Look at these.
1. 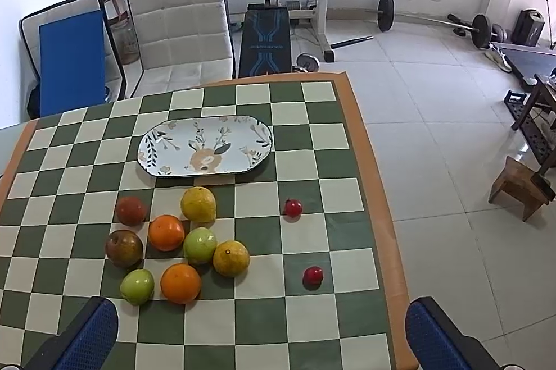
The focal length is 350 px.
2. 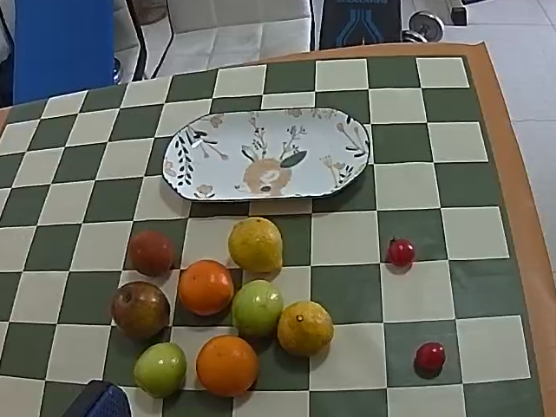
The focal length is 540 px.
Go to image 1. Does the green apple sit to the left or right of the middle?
Left
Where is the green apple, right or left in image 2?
Left
